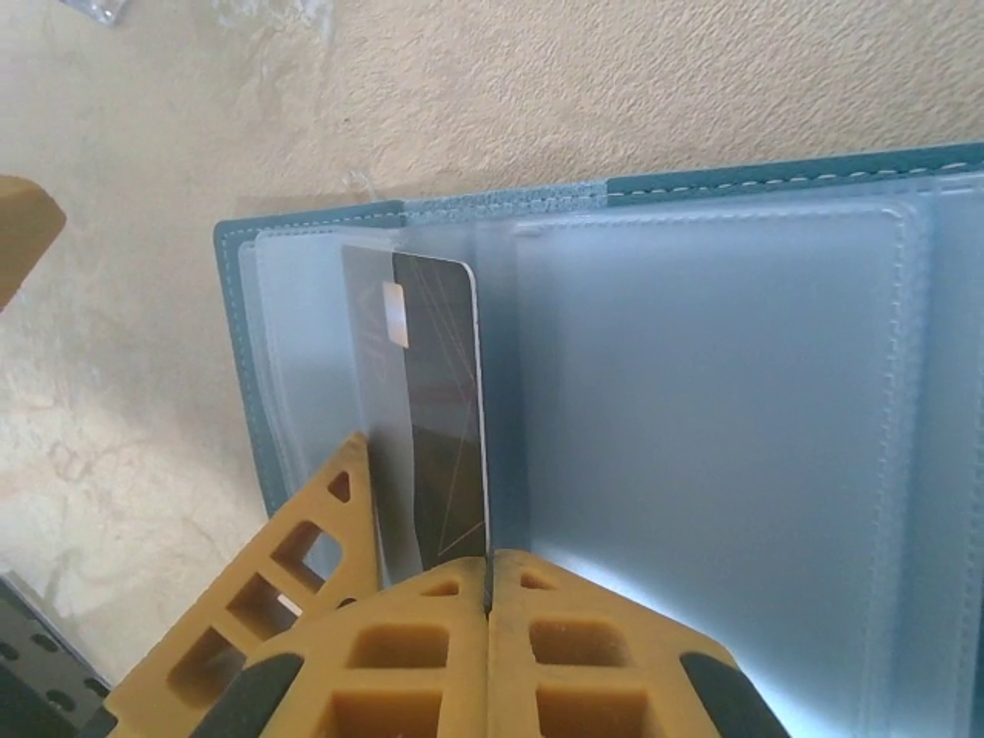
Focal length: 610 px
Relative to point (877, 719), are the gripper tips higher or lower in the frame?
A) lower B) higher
B
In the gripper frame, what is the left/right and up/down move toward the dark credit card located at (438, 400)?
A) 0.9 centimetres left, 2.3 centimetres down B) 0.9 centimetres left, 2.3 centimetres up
B
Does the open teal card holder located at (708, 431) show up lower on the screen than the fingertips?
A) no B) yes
A
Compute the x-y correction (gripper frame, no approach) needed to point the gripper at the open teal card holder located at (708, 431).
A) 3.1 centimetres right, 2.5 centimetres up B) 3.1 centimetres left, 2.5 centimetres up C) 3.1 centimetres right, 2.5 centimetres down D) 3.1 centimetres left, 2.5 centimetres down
A
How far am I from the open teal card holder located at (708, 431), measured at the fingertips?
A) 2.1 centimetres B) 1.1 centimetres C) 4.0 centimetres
C
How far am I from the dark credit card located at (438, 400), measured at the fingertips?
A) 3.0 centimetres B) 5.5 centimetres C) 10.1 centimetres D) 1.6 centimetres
A
